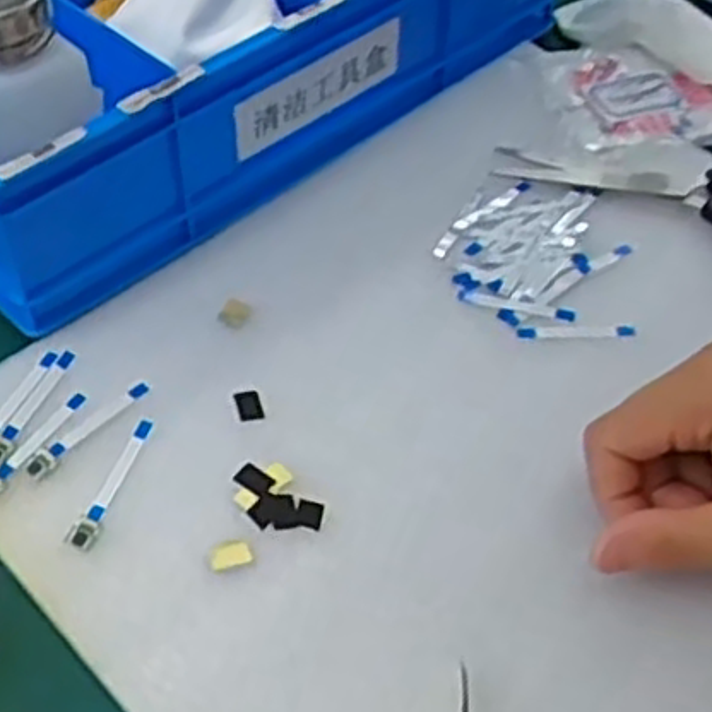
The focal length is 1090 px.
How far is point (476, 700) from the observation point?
0.37 metres

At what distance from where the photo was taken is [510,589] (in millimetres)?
398

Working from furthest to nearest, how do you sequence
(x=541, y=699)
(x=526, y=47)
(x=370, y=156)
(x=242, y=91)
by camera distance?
(x=526, y=47)
(x=370, y=156)
(x=242, y=91)
(x=541, y=699)

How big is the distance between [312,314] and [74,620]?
0.537 ft

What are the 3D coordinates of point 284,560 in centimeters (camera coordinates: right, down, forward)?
(-2.6, 7.5, 39.6)

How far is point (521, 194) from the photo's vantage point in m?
0.51

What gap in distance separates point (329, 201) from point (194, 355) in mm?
104

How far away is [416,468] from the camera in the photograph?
0.42 meters

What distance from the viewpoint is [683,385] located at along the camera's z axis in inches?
14.82

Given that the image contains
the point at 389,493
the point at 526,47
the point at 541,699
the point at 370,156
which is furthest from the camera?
the point at 526,47

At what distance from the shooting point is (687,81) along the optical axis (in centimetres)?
56.8

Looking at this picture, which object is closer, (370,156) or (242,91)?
(242,91)

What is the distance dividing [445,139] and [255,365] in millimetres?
156

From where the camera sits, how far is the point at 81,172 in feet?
1.38

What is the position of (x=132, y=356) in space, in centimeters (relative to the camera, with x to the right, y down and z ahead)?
(-9.2, 0.0, 44.4)

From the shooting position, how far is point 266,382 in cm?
44.2

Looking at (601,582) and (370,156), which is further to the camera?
(370,156)

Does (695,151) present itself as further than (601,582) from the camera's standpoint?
Yes

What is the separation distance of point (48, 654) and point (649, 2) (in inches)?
17.29

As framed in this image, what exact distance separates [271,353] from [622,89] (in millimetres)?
236

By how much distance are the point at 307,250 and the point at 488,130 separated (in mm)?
110

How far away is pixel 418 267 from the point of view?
0.49 metres

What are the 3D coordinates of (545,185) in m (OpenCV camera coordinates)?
(0.086, -0.078, 0.511)
